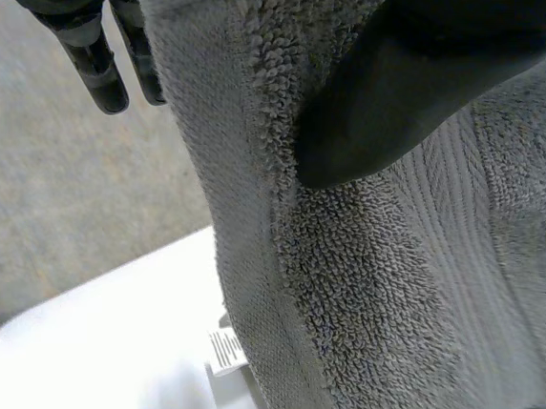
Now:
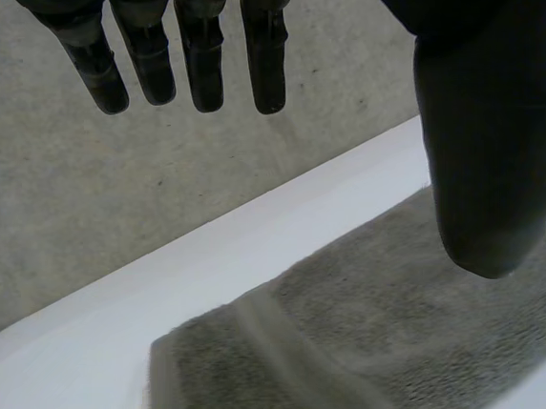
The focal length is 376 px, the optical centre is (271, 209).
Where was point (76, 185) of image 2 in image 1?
[103, 171]
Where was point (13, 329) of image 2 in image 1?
[33, 312]
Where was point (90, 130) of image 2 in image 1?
[120, 117]
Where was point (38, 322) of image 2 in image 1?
[60, 306]
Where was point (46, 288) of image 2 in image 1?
[65, 273]
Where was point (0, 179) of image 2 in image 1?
[28, 160]
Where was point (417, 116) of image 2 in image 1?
hidden
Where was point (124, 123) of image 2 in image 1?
[154, 112]
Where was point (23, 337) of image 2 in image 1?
[47, 319]
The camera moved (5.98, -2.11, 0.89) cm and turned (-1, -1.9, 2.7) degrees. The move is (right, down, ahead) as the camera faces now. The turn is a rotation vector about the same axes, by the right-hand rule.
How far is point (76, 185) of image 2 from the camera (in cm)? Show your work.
Same point in image 1: (103, 171)
Lens distortion: small
Without the rotation = (103, 171) rotated by (1, 1.9, -2.7) degrees = (116, 173)
Disparity in x = 116 − 76 = 40 px
Pixels from centre = 116 − 271 = -155 px
Depth = (focal length × move right − pixels from centre × move ahead) ÷ disparity = (376 × 5.98 − (-155) × 0.89) ÷ 40 = (2248.48 − (-137.95)) ÷ 40 = 2386.43 ÷ 40 = 59.7 cm
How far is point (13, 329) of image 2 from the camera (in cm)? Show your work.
Same point in image 1: (33, 312)
Lens distortion: small
Without the rotation = (33, 312) rotated by (1, 1.9, -2.7) degrees = (56, 314)
Disparity in x = 56 − 13 = 43 px
Pixels from centre = 56 − 271 = -215 px
Depth = (focal length × move right − pixels from centre × move ahead) ÷ disparity = (376 × 5.98 − (-215) × 0.89) ÷ 43 = (2248.48 − (-191.35)) ÷ 43 = 2439.83 ÷ 43 = 56.7 cm
